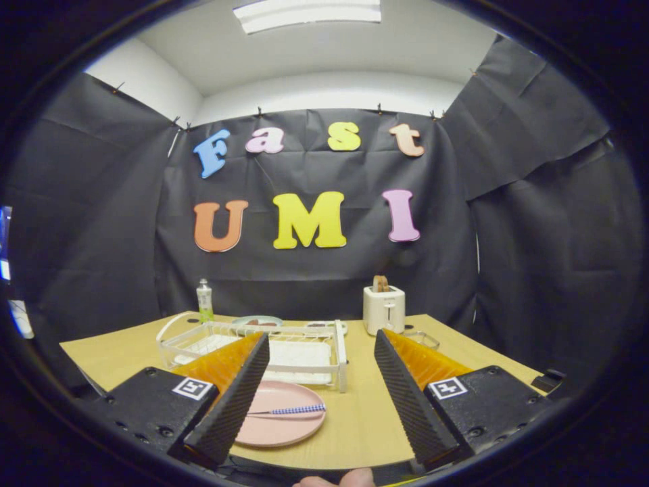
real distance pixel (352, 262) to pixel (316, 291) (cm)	22.8
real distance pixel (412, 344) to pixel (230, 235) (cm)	107.9
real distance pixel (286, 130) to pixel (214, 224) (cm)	76.8
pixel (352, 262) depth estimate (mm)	1021
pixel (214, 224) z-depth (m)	1.040
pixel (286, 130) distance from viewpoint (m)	1.144
